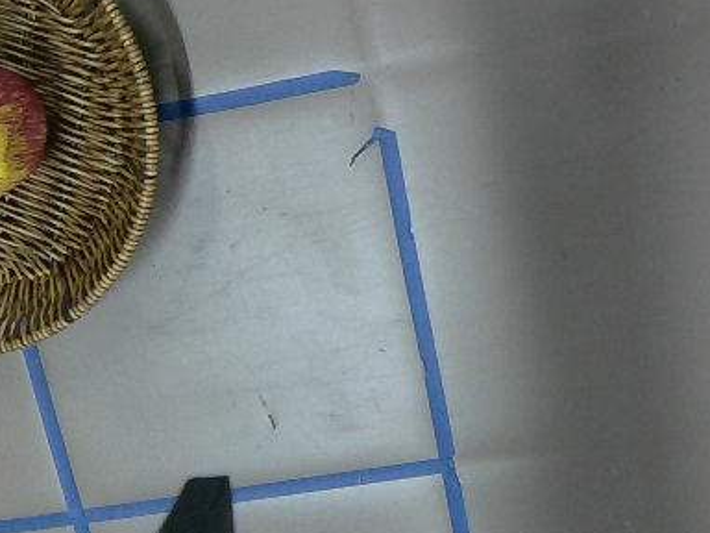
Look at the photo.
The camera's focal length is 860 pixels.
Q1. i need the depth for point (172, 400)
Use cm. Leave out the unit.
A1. 52.8

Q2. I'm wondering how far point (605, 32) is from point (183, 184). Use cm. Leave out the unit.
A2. 24.9

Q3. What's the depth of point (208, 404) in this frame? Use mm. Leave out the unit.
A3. 526

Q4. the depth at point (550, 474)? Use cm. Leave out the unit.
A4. 51.1

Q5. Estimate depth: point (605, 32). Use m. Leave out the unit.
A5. 0.444

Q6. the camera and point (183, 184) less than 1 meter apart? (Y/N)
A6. Y

